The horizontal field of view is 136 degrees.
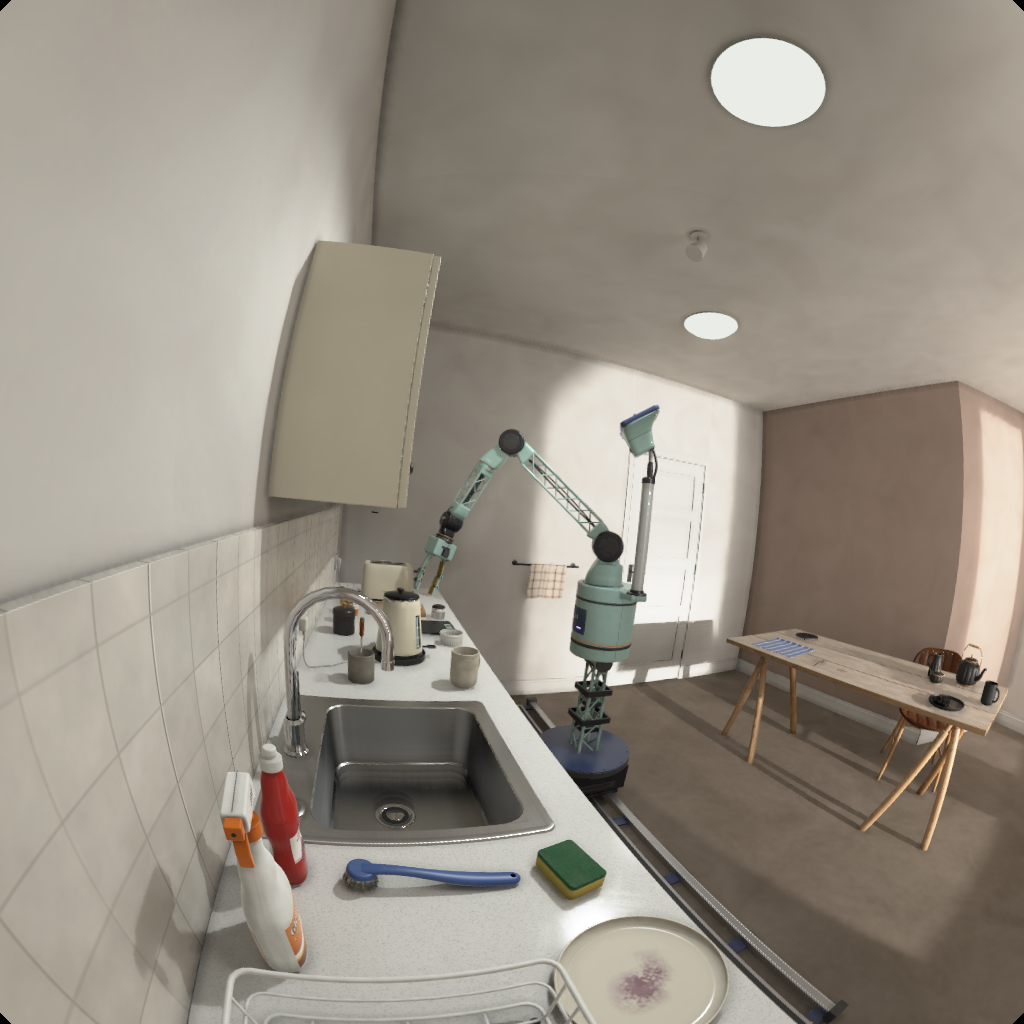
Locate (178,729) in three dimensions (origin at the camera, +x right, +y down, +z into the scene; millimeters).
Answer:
(-370, 241, 335)

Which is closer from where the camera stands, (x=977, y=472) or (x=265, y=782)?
(x=265, y=782)

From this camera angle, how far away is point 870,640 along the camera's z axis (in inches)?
98.44

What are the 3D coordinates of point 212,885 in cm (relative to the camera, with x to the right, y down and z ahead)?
(-38.3, 47.7, 30.5)

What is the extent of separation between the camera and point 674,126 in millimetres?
911

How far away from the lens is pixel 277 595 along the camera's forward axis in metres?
0.883

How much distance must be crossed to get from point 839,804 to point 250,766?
2.713 metres

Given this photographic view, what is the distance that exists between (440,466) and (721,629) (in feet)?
10.090

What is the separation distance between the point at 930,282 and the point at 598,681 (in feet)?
8.586

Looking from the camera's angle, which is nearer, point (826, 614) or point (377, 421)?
point (377, 421)

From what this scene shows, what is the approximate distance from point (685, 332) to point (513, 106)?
194.1 centimetres

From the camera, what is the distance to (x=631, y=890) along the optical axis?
0.440 meters

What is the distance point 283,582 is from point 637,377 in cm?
320.7

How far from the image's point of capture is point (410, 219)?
1.606 meters

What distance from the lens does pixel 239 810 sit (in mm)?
241

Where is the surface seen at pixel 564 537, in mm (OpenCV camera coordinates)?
(397, 193, 3243)

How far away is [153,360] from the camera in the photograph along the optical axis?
29.0 centimetres

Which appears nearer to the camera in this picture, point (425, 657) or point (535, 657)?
point (425, 657)

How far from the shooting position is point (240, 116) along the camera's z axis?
0.864 feet

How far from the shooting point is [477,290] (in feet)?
7.578

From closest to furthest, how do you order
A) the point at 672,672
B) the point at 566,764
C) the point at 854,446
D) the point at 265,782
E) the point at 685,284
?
the point at 265,782 → the point at 566,764 → the point at 685,284 → the point at 854,446 → the point at 672,672

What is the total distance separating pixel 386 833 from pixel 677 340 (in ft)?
9.911

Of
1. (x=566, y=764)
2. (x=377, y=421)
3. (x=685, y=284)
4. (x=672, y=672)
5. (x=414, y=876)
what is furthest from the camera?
(x=672, y=672)
